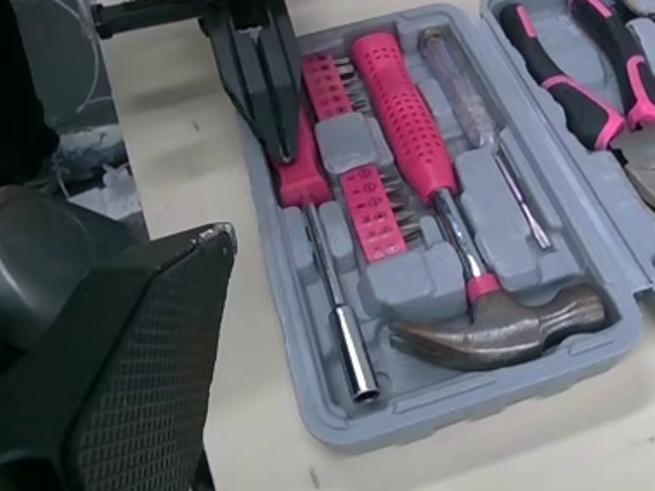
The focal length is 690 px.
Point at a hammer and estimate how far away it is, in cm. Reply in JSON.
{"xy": [503, 332], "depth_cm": 23.7}
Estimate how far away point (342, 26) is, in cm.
34.0
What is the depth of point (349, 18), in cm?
38.0
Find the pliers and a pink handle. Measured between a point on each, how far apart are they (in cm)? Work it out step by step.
Pliers: at (636, 136), depth ≈ 29.1 cm
Pink handle: at (406, 118), depth ≈ 30.0 cm
Offset across the image ≈ 9.8 cm
Depth offset = 30.0 − 29.1 = 0.9 cm
Straight-line distance = √(offset across the image² + depth offset²) = √(9.8² + 0.9²) = 9.8 cm
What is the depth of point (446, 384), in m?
0.231
